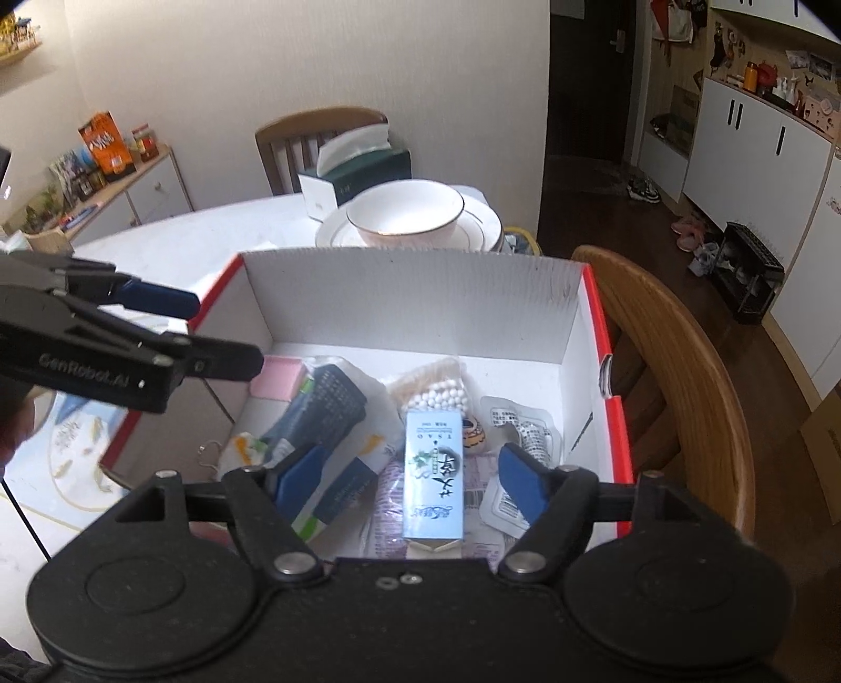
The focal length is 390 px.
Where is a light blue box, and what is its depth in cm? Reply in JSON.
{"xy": [436, 467], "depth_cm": 19.6}
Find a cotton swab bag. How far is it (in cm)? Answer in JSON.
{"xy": [439, 392], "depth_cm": 25.8}
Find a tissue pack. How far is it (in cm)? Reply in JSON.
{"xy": [320, 414], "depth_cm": 19.4}
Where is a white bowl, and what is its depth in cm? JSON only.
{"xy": [404, 212], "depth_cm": 40.0}
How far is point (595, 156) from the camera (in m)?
2.451
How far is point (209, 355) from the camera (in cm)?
15.4
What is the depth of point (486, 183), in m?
1.224
